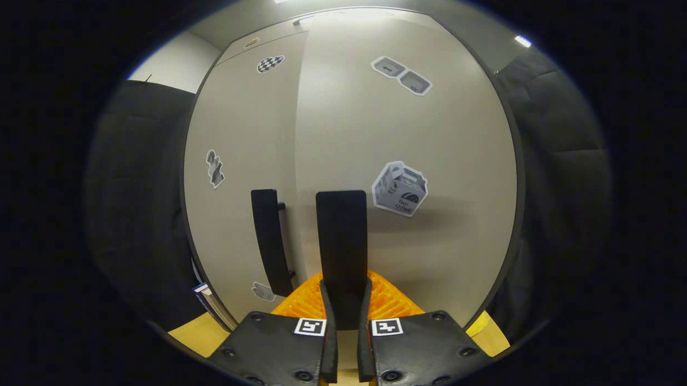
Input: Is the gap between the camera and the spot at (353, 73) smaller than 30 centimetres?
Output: Yep
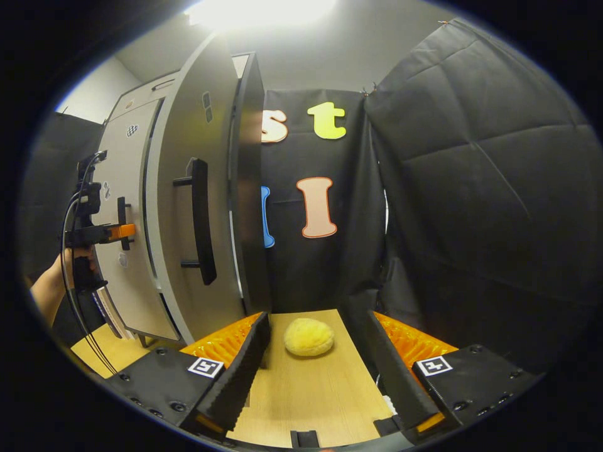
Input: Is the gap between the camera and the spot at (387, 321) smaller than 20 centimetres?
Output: Yep
